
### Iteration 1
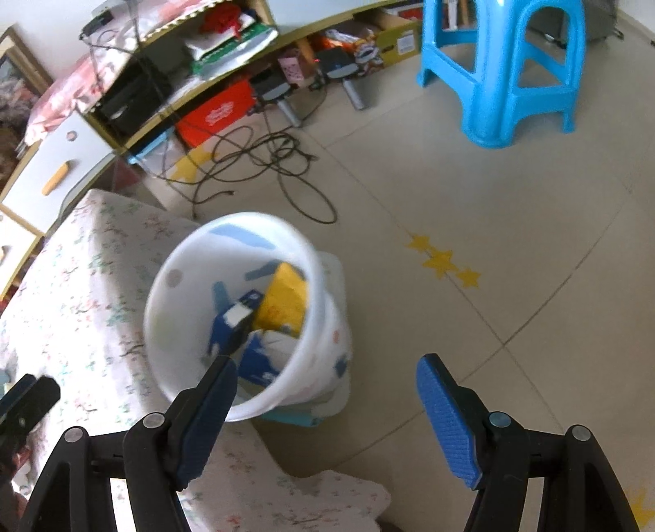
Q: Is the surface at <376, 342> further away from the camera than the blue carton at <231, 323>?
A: Yep.
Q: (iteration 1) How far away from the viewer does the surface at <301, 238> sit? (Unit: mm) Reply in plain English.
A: Depth: 238 mm.
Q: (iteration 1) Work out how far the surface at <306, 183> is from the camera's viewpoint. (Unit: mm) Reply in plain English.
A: The depth is 589 mm.

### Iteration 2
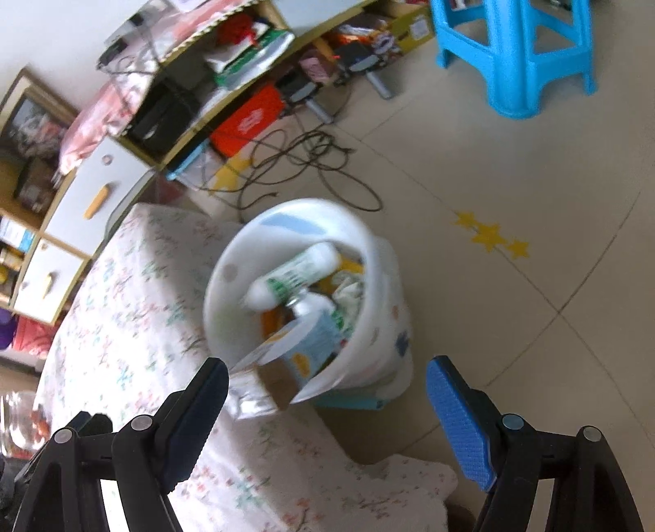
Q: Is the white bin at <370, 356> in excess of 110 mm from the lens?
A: Yep.
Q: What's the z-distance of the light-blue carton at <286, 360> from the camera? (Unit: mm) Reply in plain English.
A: That's 204 mm.
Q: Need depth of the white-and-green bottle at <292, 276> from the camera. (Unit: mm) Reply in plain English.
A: 297 mm or so.

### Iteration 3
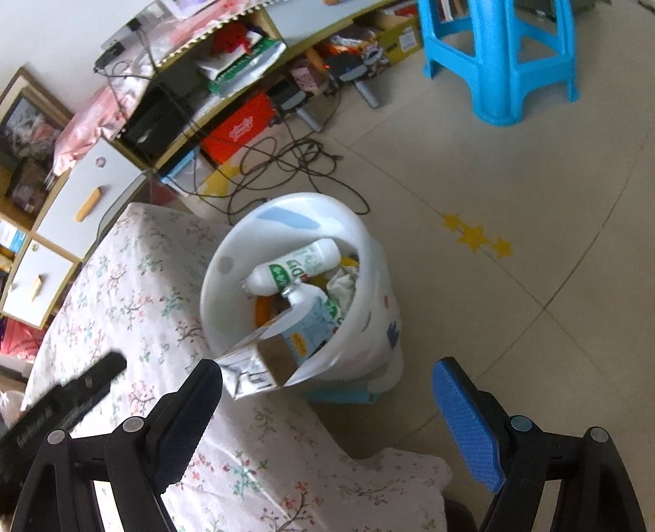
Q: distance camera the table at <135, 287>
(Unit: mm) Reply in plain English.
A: Roughly 332 mm.
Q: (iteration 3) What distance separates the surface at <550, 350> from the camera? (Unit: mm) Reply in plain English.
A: It's 328 mm away.
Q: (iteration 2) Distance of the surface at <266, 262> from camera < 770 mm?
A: Yep.
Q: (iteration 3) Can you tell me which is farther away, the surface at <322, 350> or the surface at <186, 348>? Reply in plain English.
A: The more distant is the surface at <186, 348>.
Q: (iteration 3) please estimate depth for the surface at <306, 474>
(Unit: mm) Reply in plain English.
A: The surface at <306, 474> sits about 185 mm away.
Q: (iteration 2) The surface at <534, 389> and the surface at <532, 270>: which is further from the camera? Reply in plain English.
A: That would be the surface at <532, 270>.
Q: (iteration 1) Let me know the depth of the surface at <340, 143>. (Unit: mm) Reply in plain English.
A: It's roughly 612 mm from the lens.
